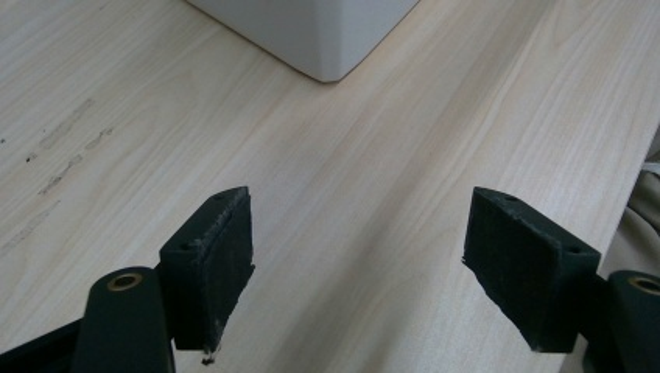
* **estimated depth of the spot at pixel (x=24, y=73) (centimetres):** 22
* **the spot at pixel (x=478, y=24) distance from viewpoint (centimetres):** 22
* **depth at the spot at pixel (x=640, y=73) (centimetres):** 21
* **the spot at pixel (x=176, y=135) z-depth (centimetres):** 20
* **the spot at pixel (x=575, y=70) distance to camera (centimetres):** 21
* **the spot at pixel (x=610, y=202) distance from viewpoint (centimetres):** 18
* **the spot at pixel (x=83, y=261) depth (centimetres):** 17
